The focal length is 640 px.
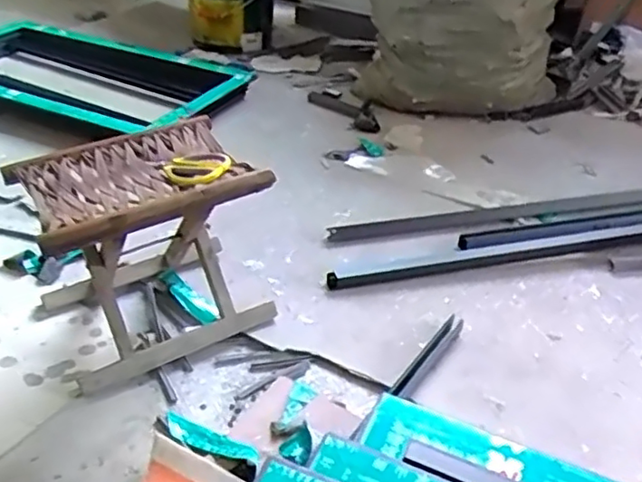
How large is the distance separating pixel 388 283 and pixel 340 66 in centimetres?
112.2

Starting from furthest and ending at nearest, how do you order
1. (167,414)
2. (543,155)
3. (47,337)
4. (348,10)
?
(348,10) > (543,155) > (47,337) > (167,414)

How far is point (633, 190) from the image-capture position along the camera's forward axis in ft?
4.962

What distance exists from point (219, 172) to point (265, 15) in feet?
4.589

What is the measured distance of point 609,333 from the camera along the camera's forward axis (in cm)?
110.8

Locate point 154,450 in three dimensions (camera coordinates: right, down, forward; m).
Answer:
(-0.211, 0.265, 0.801)

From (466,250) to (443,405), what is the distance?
394mm

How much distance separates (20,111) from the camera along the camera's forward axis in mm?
1600

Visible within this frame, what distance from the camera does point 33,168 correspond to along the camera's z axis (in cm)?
87.9

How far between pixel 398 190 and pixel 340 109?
16.96 inches

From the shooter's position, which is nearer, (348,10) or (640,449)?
(640,449)

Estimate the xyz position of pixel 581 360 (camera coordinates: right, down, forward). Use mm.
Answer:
(420, 192, 1044)

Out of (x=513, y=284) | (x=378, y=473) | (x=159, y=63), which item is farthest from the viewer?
(x=159, y=63)

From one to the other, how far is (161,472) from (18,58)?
152.9 cm

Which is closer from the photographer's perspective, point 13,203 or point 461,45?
point 13,203

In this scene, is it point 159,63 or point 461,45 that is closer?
point 461,45

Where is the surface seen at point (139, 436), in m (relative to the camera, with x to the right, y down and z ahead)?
(-0.246, 0.265, 0.860)

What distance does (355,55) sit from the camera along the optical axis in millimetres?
2095

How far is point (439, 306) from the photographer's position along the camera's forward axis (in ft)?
3.675

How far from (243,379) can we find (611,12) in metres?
1.768

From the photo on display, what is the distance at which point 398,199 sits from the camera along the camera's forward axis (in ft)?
4.649

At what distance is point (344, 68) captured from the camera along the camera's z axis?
205.4 cm

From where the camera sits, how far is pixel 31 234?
1244 mm
